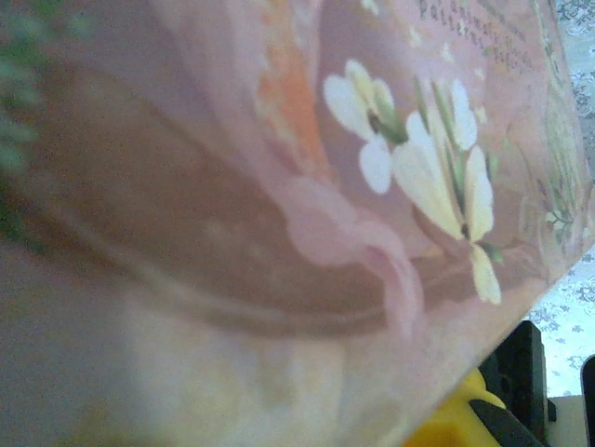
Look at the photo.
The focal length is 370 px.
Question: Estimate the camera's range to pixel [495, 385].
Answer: 13.8 cm

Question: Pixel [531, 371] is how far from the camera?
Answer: 13.8 cm

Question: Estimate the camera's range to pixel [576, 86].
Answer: 51.3 cm

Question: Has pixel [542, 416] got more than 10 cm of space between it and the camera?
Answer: Yes

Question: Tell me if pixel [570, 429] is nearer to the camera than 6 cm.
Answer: No

